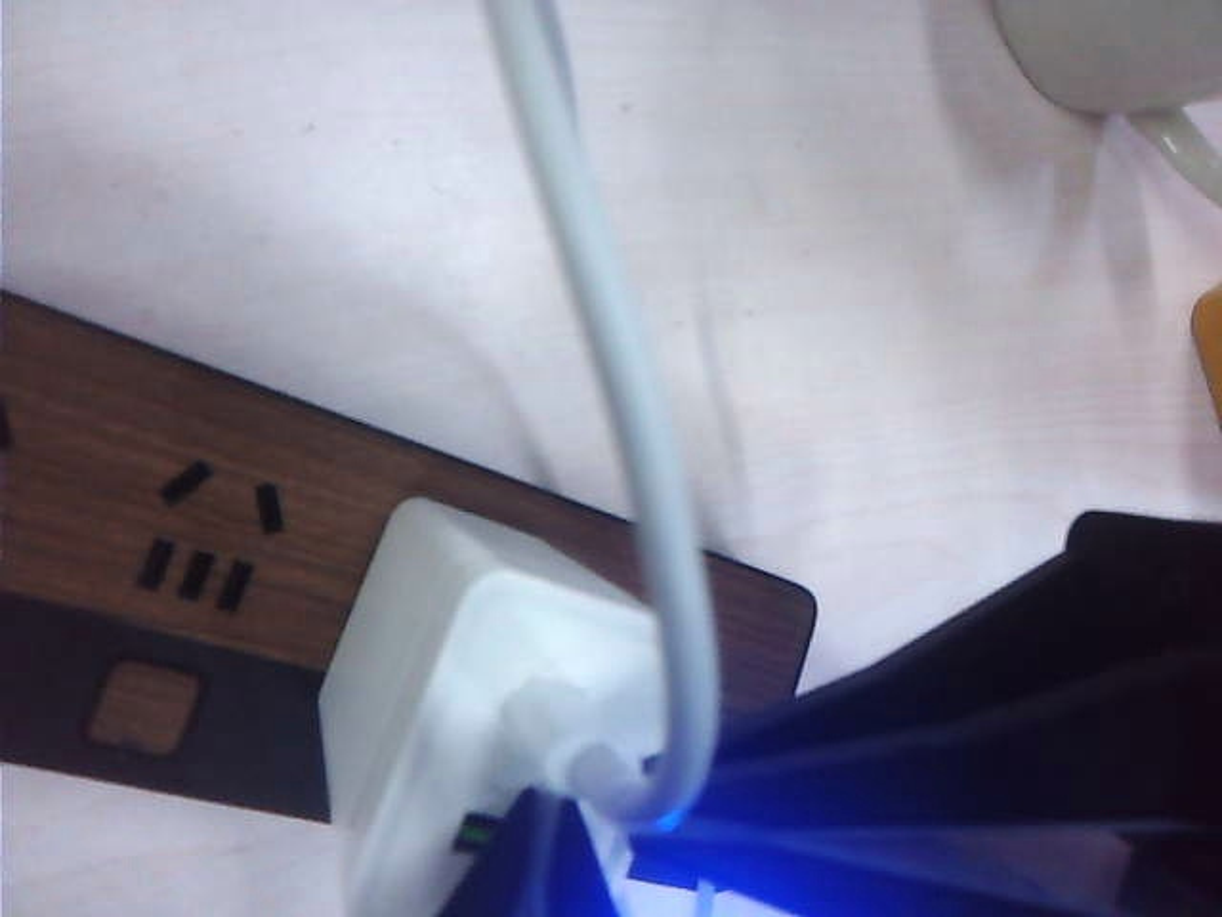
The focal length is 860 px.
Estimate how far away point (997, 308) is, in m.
0.240
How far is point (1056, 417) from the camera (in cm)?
25.1
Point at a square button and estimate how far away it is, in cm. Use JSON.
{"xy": [142, 703], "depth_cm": 13.8}
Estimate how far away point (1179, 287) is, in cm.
26.6
